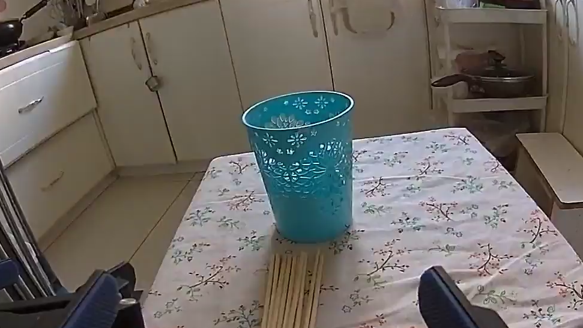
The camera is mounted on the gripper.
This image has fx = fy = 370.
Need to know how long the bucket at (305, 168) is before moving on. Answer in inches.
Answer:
About 7.7 inches.
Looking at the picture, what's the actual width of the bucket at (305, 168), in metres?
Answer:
About 0.108 metres, judging by the image.
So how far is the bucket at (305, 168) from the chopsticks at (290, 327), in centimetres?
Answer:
It's about 16.5 centimetres.
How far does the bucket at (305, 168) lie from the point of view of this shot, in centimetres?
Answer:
That's 39.2 centimetres.
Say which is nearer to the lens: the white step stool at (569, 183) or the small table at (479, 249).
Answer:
The small table is closer to the camera.
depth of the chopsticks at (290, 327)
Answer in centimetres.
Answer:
Somewhere near 33.0 centimetres.
